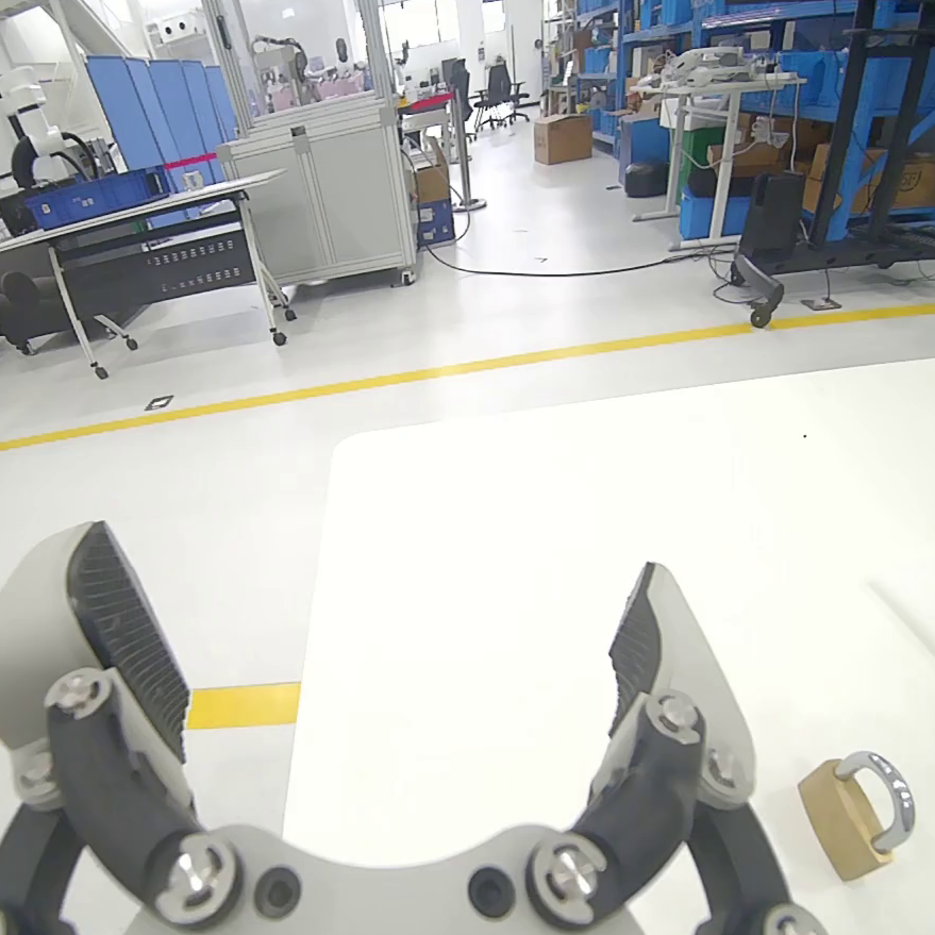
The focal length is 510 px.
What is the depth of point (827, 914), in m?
0.205
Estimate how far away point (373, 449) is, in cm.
50.1
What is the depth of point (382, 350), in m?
2.380
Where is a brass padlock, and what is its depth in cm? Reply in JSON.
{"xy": [838, 808], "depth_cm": 21.1}
